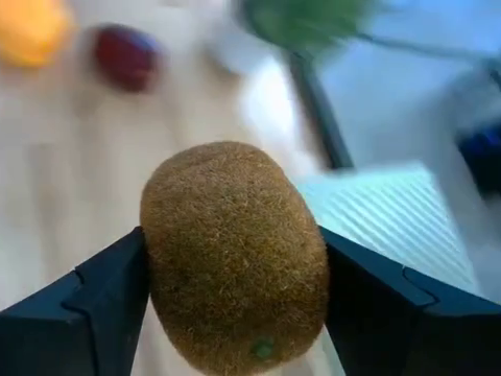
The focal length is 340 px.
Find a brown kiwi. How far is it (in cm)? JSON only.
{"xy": [235, 256], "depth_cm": 8.1}
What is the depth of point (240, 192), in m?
0.09
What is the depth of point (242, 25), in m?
0.42
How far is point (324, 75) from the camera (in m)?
2.05
